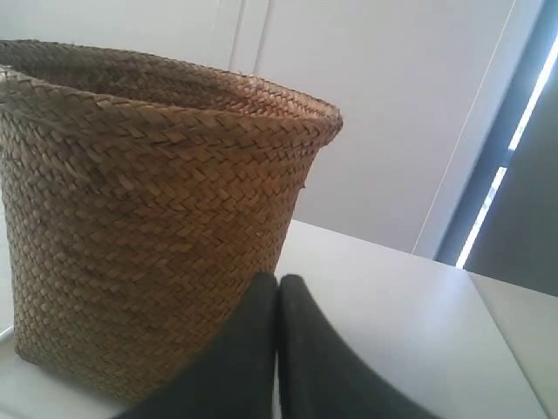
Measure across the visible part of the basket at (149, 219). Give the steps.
True size ≈ 30.3 cm
Edges: (105, 393), (176, 60)
Size in pixels = √((176 − 105)² + (393 − 60)²) = 340 px
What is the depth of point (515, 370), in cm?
48.1
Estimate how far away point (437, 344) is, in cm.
49.4
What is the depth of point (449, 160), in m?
0.867
